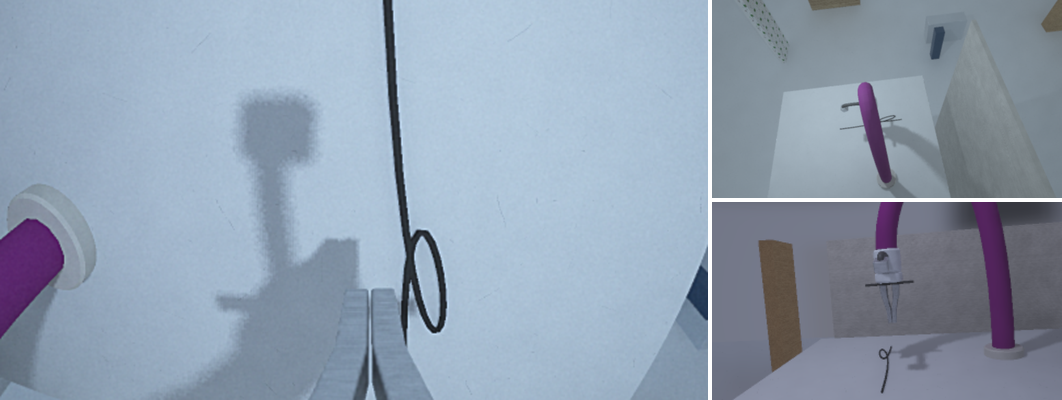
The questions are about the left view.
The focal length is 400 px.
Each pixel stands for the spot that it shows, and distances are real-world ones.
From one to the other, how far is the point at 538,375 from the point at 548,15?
29.2 cm

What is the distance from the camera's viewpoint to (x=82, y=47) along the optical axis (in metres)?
0.203

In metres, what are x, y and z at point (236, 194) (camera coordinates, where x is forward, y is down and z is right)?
(0.243, -0.003, -0.073)

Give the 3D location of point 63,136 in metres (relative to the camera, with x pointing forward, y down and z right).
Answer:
(0.230, -0.044, -0.206)

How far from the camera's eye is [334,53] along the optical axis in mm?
203

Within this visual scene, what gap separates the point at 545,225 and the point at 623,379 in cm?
23.3

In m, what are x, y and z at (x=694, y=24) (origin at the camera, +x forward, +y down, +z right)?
(0.173, -0.112, 0.216)

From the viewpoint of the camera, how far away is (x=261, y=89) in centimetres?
21.3

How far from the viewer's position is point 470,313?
27.6 centimetres

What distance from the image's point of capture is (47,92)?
0.216 m

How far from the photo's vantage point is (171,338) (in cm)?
30.7

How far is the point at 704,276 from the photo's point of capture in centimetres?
99.0

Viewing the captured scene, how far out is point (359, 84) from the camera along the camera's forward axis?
0.209 meters

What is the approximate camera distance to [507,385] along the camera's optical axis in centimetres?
31.4
